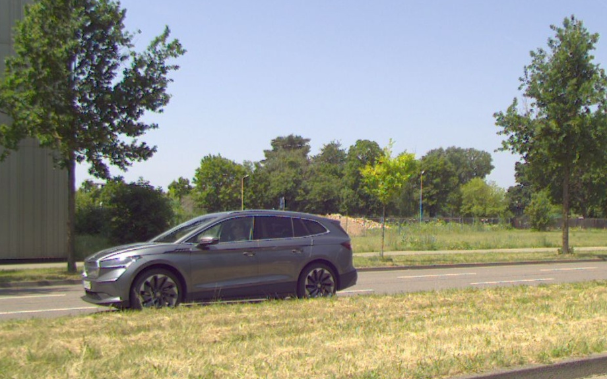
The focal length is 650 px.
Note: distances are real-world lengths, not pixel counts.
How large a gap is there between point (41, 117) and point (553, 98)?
20314 millimetres

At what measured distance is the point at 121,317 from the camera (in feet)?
24.6

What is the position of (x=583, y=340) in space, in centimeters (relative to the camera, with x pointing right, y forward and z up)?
(276, 625, -143)

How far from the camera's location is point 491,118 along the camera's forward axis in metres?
28.4

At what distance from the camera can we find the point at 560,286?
35.3 feet

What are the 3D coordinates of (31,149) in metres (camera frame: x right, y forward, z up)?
(-10.00, 24.50, 1.41)

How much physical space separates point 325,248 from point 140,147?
36.7 ft

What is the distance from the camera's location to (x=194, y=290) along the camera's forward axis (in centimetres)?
992

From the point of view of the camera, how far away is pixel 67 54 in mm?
17916

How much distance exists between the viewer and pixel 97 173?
18.8 m

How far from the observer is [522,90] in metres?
28.3

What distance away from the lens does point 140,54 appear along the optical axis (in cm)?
1850

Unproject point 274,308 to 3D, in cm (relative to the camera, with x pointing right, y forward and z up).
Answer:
(-37, 822, -145)

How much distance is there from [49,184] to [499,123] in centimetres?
1931

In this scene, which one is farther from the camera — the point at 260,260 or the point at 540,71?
the point at 540,71

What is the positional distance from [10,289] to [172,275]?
19.7 ft

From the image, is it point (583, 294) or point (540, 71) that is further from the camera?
point (540, 71)

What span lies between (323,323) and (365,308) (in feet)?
3.60

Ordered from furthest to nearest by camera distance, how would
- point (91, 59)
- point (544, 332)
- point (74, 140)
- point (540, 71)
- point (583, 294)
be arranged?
point (540, 71) > point (91, 59) > point (74, 140) > point (583, 294) > point (544, 332)

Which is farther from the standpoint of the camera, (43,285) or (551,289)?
(43,285)

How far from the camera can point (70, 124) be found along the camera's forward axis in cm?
1855

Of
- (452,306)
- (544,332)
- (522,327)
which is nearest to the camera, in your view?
(544,332)

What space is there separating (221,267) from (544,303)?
191 inches
